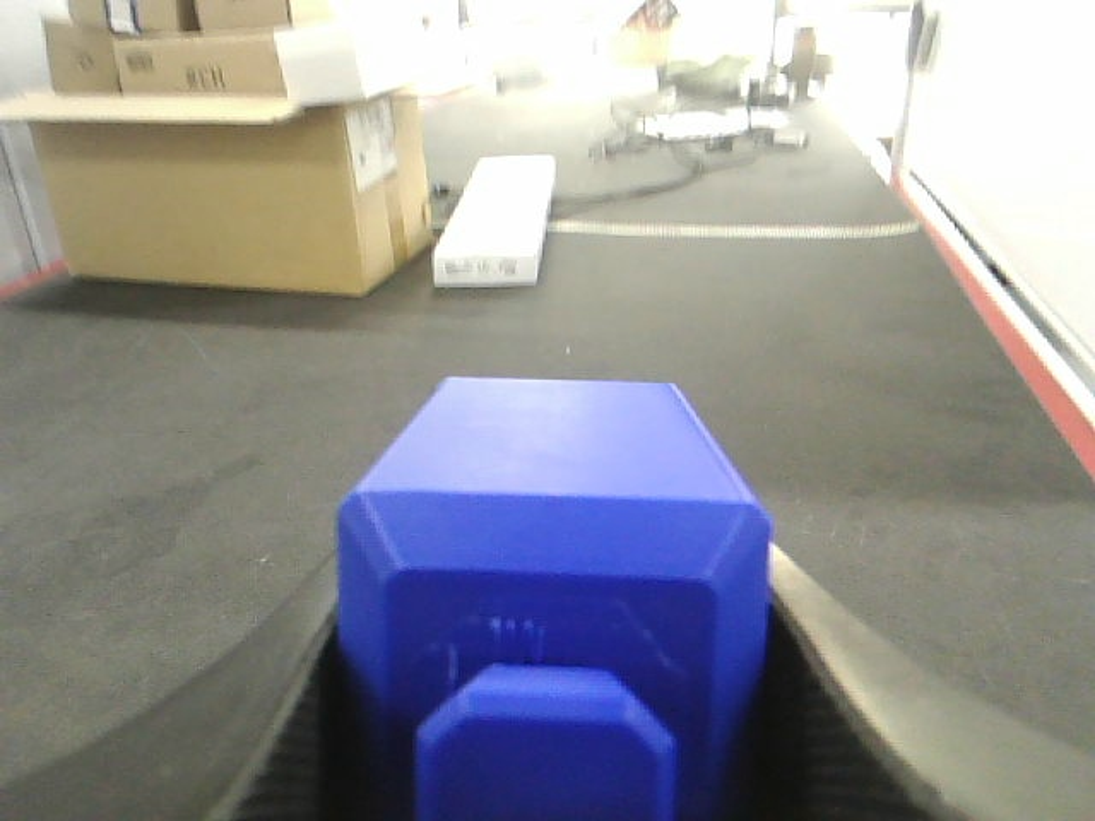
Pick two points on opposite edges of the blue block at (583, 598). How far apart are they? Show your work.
True size ≈ 4.6 cm
Endpoints: (342, 596), (768, 601)
Size in the image = √((768 - 342)² + (601 - 596)²) = 426 px
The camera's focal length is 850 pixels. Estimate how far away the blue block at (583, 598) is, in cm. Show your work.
Distance from the camera = focal length × true size / size in the image = 850 × 4.6 / 426 = 9.2 cm
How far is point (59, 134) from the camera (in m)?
1.099
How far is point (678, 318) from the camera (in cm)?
101.0
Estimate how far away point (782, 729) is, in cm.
9.1
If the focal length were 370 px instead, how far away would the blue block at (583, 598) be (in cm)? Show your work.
Distance from the camera = focal length × true size / size in the image = 370 × 4.6 / 426 = 4.0 cm
